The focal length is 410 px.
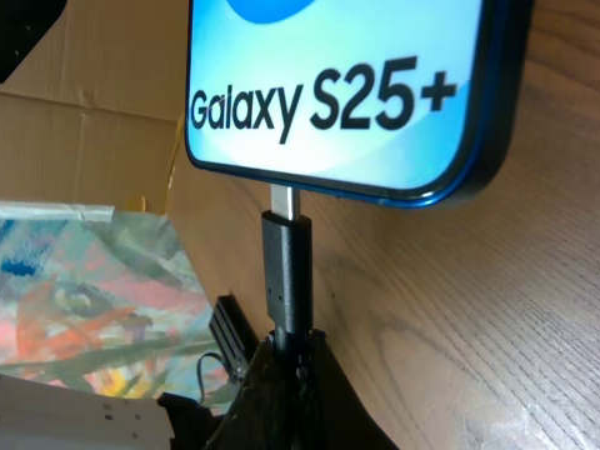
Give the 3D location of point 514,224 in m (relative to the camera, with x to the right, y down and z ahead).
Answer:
(0.141, 0.000, 0.273)

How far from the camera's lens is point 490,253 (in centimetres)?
28.6

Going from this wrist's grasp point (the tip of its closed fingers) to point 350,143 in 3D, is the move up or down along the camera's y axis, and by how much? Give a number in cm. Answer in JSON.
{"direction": "up", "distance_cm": 4.6}

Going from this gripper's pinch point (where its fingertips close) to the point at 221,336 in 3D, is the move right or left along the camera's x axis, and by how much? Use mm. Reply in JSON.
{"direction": "left", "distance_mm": 108}

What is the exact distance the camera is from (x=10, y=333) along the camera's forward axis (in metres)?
0.896

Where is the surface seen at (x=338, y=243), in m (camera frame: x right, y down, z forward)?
(0.038, 0.018, 0.412)

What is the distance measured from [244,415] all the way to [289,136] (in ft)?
0.150

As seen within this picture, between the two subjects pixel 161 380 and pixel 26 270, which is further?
pixel 161 380

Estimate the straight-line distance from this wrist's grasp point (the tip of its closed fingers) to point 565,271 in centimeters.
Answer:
22.4

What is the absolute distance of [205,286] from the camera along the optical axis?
683mm

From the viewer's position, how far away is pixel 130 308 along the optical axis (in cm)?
100.4

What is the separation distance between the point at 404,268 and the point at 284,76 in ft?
0.971

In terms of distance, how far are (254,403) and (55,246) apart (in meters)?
0.920

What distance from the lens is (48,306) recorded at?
0.903 metres

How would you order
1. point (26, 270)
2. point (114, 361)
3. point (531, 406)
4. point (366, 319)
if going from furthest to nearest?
point (114, 361) → point (26, 270) → point (366, 319) → point (531, 406)

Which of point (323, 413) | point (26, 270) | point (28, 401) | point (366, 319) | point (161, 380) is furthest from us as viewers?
point (161, 380)

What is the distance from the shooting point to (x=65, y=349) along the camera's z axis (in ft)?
3.242

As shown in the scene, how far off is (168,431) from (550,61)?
1.327 feet

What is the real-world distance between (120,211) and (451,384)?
75.2 cm

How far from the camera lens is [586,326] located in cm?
23.9

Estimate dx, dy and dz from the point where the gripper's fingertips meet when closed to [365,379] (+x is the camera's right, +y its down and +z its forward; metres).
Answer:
(0.065, 0.107, 0.281)

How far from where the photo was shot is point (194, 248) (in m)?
0.726

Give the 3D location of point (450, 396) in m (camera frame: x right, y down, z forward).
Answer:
(0.112, 0.128, 0.306)

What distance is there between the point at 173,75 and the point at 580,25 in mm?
659

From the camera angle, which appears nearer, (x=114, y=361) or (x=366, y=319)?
(x=366, y=319)

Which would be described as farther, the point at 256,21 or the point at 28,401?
the point at 28,401

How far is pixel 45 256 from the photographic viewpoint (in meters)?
0.834
